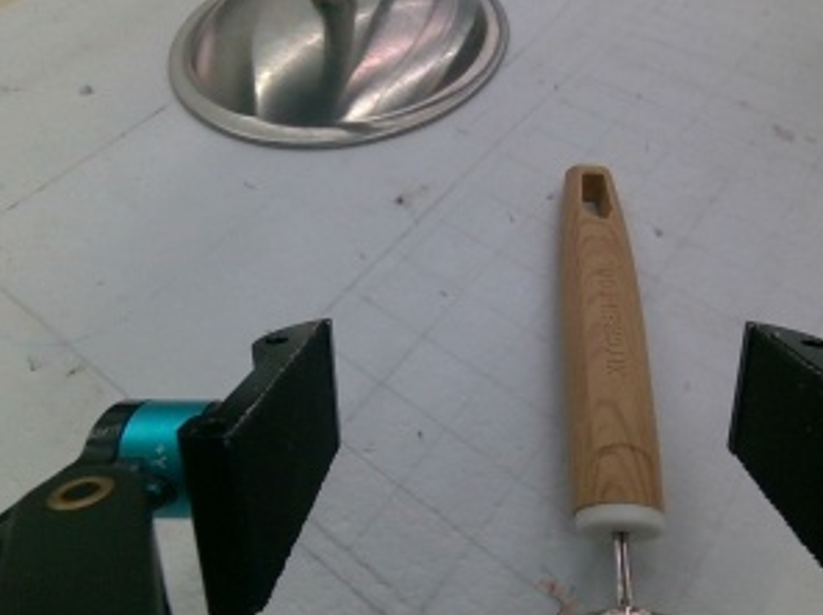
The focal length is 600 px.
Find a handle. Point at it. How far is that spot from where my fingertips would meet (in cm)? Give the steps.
Where the fingertips would meet: pixel (531, 363), depth ≈ 11.2 cm
Handle: pixel (608, 380), depth ≈ 14.9 cm
Ahead = object depth - fingertip depth = 14.9 - 11.2 = 3.7 cm
Right of the fingertips ≈ 2.2 cm
Down from the fingertips ≈ 0.6 cm
Straight-line distance = sqrt(ahead^2 + right^2 + down^2) = sqrt(3.7^2 + 2.2^2 + 0.6^2) = 4.3 cm
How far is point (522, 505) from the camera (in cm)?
15.1
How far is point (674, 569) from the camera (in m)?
0.142
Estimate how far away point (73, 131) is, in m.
0.236
